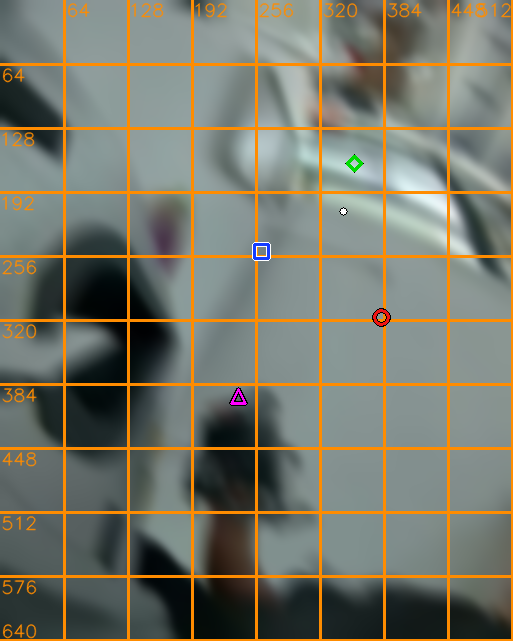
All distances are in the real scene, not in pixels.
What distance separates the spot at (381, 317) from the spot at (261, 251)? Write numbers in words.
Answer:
Twenty-four inches
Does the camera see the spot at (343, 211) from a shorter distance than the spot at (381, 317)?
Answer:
No
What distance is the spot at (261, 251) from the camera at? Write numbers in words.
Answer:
Thirty-four inches
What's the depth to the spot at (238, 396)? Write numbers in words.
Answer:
Twenty-six inches
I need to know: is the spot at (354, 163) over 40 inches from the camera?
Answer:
Yes
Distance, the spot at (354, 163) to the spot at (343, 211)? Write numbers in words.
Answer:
Sixty-five inches
